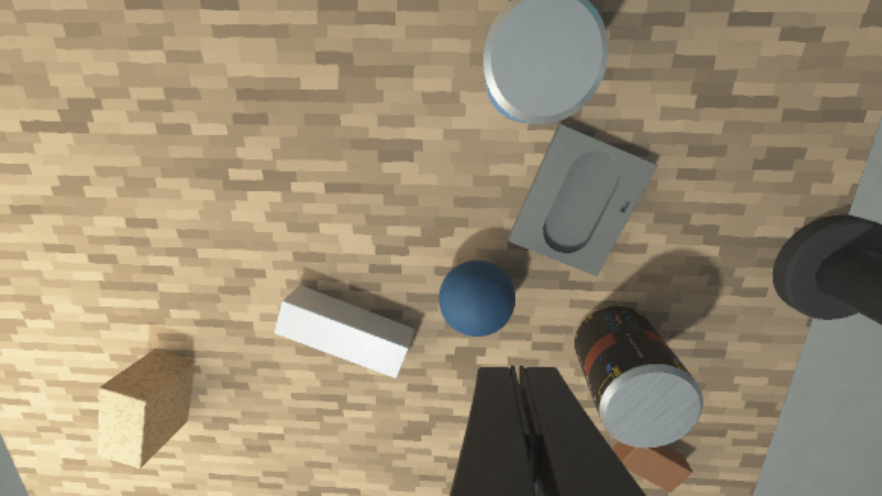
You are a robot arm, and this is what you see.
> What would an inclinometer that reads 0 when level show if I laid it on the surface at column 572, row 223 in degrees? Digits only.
0
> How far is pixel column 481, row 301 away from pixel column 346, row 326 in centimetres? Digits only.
13.0
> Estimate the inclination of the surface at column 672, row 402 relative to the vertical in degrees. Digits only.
90
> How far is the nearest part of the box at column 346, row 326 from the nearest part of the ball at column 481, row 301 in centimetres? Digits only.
4.5
